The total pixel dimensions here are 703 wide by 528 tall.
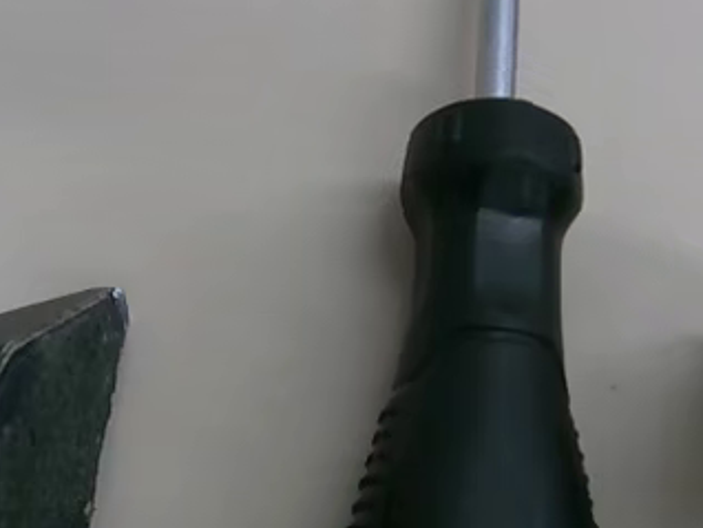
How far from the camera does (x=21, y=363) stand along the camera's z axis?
71mm

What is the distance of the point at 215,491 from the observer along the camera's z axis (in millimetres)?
93

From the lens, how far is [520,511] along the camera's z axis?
0.070 meters

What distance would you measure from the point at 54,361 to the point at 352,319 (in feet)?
0.122

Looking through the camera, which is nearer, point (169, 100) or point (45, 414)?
point (45, 414)

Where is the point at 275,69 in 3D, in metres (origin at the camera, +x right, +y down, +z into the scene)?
(-0.010, -0.026, 0.118)

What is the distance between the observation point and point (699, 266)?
0.353 ft

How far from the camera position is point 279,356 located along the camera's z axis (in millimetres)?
101

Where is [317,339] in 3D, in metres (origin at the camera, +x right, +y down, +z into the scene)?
(-0.004, 0.009, 0.102)

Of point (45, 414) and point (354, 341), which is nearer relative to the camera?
point (45, 414)

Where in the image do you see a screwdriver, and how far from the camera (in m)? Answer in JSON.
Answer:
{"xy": [469, 520], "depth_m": 0.069}

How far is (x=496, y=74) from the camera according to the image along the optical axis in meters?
0.114

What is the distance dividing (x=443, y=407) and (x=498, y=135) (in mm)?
32

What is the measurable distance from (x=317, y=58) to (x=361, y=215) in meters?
0.024

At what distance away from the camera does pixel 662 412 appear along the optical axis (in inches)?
3.89

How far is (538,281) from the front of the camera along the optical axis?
0.087 m
